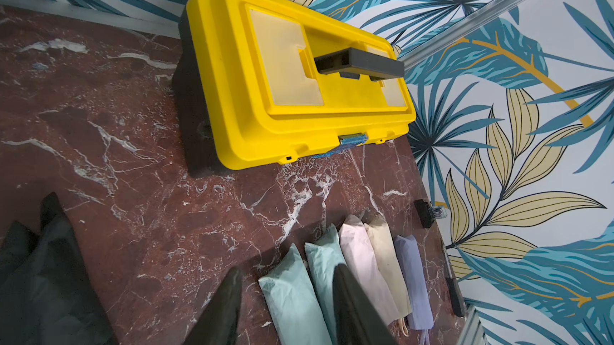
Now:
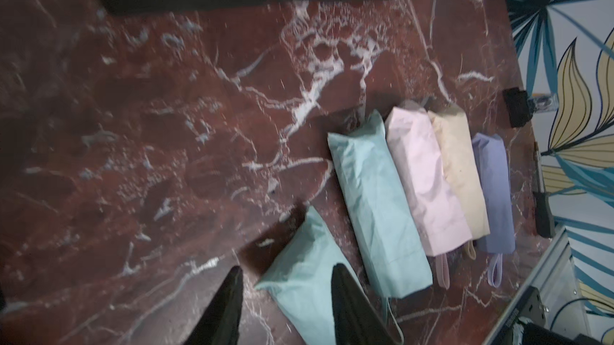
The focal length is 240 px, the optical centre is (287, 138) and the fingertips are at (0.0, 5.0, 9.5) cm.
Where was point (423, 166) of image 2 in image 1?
[364, 263]
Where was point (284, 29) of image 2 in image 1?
[278, 174]
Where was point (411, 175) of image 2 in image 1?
[356, 269]
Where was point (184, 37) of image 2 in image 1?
[225, 185]
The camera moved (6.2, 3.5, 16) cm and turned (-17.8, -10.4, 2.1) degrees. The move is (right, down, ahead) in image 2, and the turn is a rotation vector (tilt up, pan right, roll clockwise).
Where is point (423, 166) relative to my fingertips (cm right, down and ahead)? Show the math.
Same point in image 1: (364, 263)
Lens distortion: small, but non-square pixels can throw off triangulation
Depth by eye ≈ 27.7 cm
Right of the camera = (x - centre x) × depth / focal length = (423 - 287) × 27.7 / 240 = 15.7 cm
Down from the camera = (y - centre y) × depth / focal length = (166 - 138) × 27.7 / 240 = 3.2 cm
From the fingertips = (right, down, depth) - fingertips = (15.7, 3.2, 27.7) - (0.0, 5.0, 9.5) = (15.7, -1.8, 18.2) cm
Between the fingers? no
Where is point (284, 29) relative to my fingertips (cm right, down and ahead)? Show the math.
Same point in image 1: (278, 174)
Lens distortion: small, but non-square pixels can throw off triangulation
Depth by eye ≈ 25.1 cm
Right of the camera ≈ -0.4 cm
Down from the camera ≈ -10.7 cm
From the fingertips = (right, down, depth) - fingertips = (-0.4, -10.7, 25.1) - (0.0, 5.0, 9.5) = (-0.4, -15.7, 15.6) cm
Between the fingers? no
